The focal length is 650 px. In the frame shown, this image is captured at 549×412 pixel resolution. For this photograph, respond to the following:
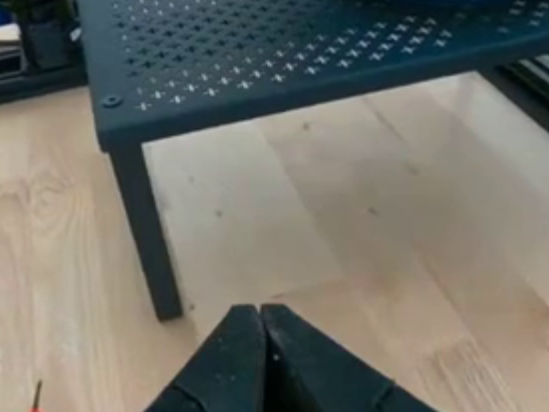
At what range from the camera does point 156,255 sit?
33.8cm

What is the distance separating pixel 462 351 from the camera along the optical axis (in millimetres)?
348

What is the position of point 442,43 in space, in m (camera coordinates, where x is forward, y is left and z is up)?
(0.321, -0.079, 0.078)

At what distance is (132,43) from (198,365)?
0.967 ft

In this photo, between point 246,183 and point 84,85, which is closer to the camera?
point 246,183

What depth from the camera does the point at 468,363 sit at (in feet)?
1.123

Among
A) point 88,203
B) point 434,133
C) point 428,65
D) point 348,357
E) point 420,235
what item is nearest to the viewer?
point 348,357

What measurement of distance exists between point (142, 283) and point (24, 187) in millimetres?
151

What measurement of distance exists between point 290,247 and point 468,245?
107 mm

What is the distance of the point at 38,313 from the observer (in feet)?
1.237

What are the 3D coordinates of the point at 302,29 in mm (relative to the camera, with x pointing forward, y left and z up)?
(342, -13, 92)

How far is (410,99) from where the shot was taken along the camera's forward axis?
0.539 m

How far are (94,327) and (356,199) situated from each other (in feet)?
0.637

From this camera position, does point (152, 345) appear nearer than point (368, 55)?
No

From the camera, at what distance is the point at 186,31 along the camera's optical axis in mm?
351

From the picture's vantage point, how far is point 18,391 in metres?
0.334

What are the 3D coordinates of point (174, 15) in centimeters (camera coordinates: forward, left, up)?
(36.9, 5.9, 11.0)

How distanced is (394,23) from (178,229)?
0.623 feet

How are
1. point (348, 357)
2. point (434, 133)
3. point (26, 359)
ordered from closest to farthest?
point (348, 357) → point (26, 359) → point (434, 133)

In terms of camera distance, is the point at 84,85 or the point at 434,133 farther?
the point at 84,85

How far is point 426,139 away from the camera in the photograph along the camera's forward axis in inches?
19.53

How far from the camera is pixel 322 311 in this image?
37.2 centimetres

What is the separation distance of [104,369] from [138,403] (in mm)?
31
